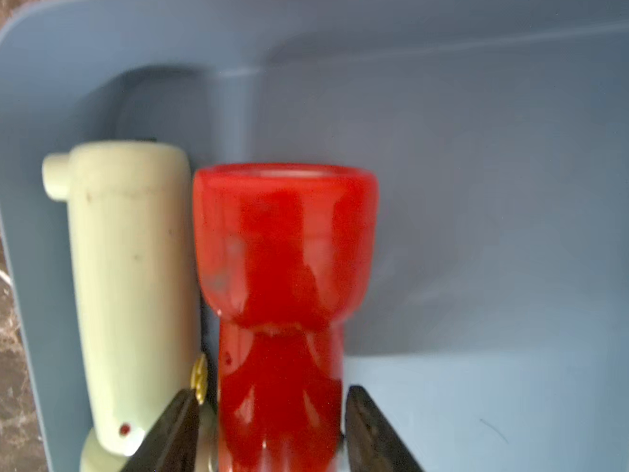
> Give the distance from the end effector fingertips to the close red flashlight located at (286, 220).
6.0 centimetres
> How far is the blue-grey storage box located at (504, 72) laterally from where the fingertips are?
Right 6.1 centimetres
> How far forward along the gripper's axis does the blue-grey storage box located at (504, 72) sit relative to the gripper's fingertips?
3.0 centimetres
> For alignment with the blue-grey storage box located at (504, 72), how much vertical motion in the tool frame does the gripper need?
Up 8.4 centimetres
